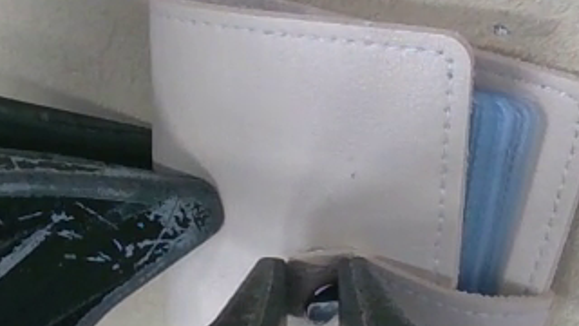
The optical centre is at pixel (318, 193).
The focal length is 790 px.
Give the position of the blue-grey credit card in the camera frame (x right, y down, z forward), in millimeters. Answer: 33, -13, 135
